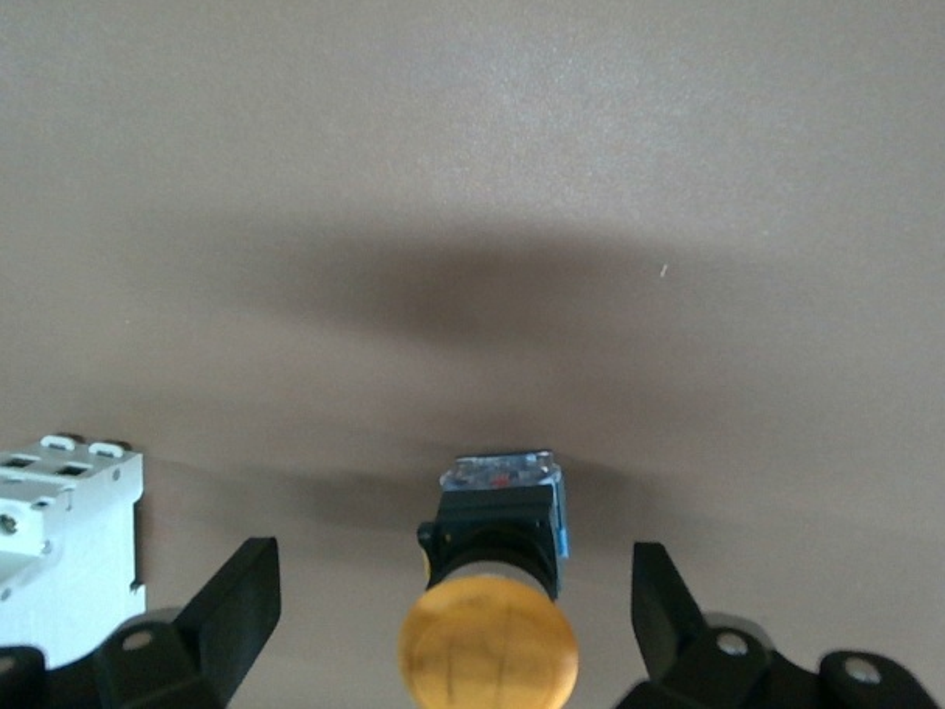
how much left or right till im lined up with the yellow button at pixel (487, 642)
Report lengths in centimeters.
0.8 centimetres right
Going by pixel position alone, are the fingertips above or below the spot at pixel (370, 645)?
above
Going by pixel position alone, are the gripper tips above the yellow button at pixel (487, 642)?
yes
